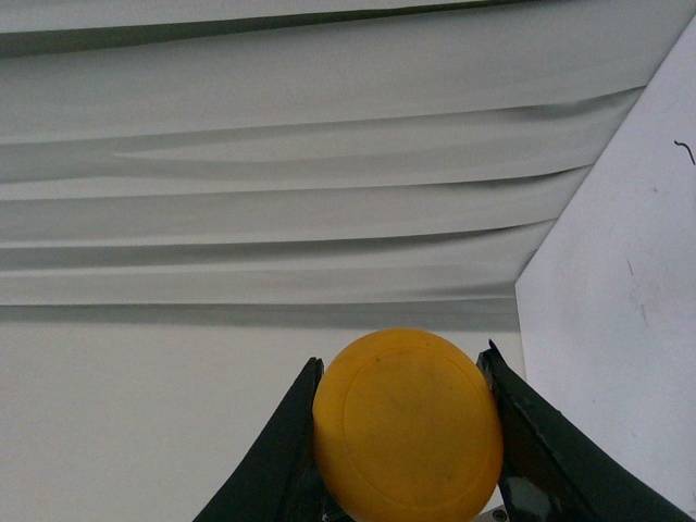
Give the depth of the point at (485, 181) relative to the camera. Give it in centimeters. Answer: 49.7 centimeters.
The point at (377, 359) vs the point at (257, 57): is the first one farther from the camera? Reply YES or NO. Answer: NO.
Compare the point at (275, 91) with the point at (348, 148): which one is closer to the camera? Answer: The point at (275, 91).
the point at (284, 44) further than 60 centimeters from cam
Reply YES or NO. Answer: NO.
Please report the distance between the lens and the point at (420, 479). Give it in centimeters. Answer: 7.4 centimeters.
